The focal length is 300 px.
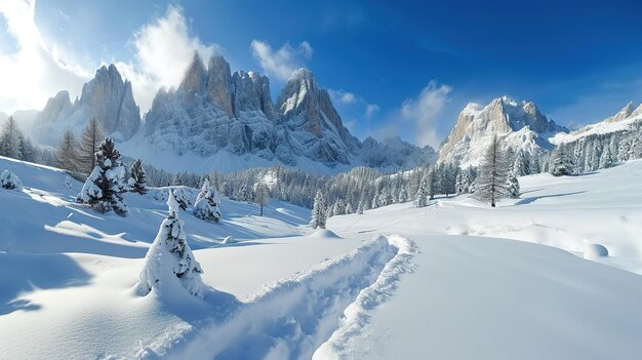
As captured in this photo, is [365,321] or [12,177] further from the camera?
[12,177]

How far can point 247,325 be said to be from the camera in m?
6.26

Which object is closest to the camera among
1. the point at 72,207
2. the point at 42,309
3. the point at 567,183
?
the point at 42,309

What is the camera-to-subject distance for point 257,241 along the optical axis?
59.4 ft

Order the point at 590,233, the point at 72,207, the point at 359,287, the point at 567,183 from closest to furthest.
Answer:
the point at 359,287, the point at 590,233, the point at 72,207, the point at 567,183

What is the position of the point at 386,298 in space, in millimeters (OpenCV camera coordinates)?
(1640, 2997, 7598)

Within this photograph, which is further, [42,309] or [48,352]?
[42,309]

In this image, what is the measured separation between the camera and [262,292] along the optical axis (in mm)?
7199

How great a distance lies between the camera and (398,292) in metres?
8.01

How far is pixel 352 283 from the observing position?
988cm

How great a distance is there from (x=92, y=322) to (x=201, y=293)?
1976 millimetres

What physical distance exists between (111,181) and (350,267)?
1924 cm

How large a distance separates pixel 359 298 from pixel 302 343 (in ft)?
6.45

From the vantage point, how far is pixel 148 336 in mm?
4695

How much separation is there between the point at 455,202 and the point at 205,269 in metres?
42.3

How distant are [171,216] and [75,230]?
11.8 metres

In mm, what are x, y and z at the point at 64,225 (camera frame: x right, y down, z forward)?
(-12610, 2215, 14805)

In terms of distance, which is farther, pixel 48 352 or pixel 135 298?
pixel 135 298

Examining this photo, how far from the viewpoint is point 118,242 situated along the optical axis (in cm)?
1430

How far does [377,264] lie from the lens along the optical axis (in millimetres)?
12430

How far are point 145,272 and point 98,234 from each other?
11.8 m

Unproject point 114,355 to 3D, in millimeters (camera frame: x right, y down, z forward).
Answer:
(-2824, 2396, 4121)

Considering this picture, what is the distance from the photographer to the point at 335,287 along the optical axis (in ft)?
30.9
